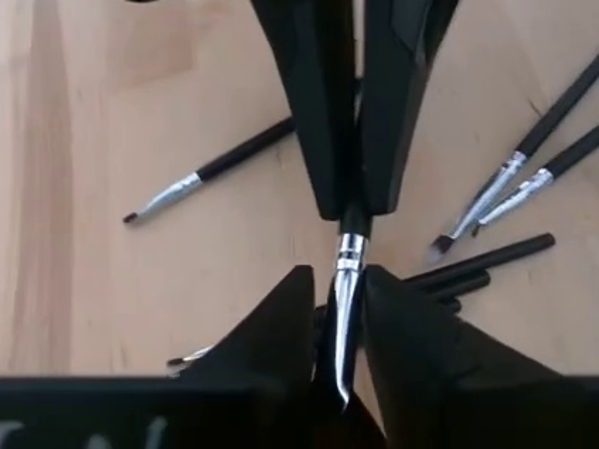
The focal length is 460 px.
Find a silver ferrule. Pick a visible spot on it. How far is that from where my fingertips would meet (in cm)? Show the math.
Where the fingertips would meet: pixel (339, 290), depth: about 11.0 cm
Silver ferrule: pixel (537, 183), depth: about 16.3 cm
Ahead = object depth - fingertip depth = 16.3 - 11.0 = 5.3 cm
Right of the fingertips: about 7.6 cm
Down from the fingertips: about -2.9 cm
Total distance = sqrt(ahead^2 + right^2 + down^2) = sqrt(5.3^2 + 7.6^2 + (-2.9)^2) = 9.7 cm
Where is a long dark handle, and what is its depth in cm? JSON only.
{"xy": [558, 111], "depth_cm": 16.9}
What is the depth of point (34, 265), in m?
0.199
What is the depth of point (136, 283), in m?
0.185
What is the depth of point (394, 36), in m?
0.098
